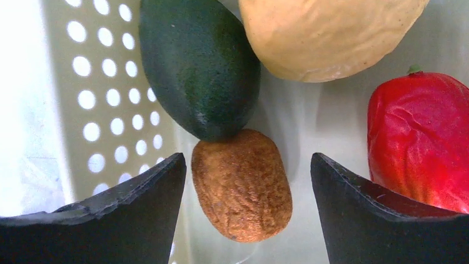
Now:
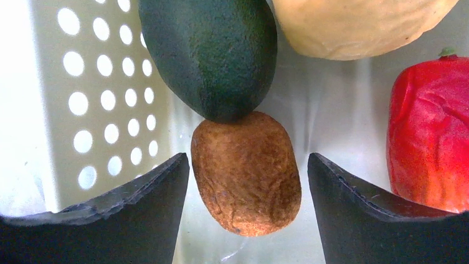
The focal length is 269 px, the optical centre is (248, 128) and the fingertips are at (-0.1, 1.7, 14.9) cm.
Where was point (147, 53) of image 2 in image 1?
[148, 84]
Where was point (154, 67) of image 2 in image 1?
[155, 95]
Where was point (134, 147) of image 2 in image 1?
[142, 164]
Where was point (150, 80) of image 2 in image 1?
[155, 105]
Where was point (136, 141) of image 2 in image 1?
[144, 158]
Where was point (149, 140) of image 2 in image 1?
[157, 157]
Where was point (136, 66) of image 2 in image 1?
[141, 94]
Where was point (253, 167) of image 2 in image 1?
[242, 180]
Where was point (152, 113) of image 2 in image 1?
[158, 133]
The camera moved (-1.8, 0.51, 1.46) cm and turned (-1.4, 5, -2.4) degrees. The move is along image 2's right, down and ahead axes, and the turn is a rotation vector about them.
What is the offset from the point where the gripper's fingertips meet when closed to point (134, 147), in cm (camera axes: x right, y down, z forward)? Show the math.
In image 1: (142, 164)
Lens distortion: small
Corrected for the turn = (142, 164) rotated by (1.4, -5, 2.4) degrees = (113, 153)
Disparity in x = 113 − 134 = -21 px
Pixels from centre = 113 − 248 = -135 px
Depth = (focal length × move right − pixels from centre × move ahead) / disparity = (269 × (-1.8) − (-135) × 1.46) / (-21) = (-484.2 − (-197.1)) / (-21) = -287.1 / (-21) = 13.7 cm
Right of the camera = (x − centre x) × depth / focal length = (134 − 248) × 13.7 / 269 = -5.8 cm
Down from the camera = (y − centre y) × depth / focal length = (147 − 128) × 13.7 / 269 = 1.0 cm
Offset = (right, down, depth) − fingertips = (-5.8, 1.0, 13.7) − (-0.1, 1.7, 14.9) = (-5.7, -0.7, -1.2) cm
Between the fingers? no
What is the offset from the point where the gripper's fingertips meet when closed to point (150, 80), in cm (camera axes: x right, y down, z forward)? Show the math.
In image 1: (155, 105)
Lens distortion: small
Corrected for the turn = (155, 105) rotated by (1.4, -5, 2.4) degrees = (129, 93)
Disparity in x = 129 − 150 = -21 px
Pixels from centre = 129 − 248 = -119 px
Depth = (focal length × move right − pixels from centre × move ahead) / disparity = (269 × (-1.8) − (-119) × 1.46) / (-21) = (-484.2 − (-173.74)) / (-21) = -310.46 / (-21) = 14.8 cm
Right of the camera = (x − centre x) × depth / focal length = (150 − 248) × 14.8 / 269 = -5.4 cm
Down from the camera = (y − centre y) × depth / focal length = (80 − 128) × 14.8 / 269 = -2.6 cm
Offset = (right, down, depth) − fingertips = (-5.4, -2.6, 14.8) − (-0.1, 1.7, 14.9) = (-5.3, -4.3, -0.1) cm
Between the fingers? no
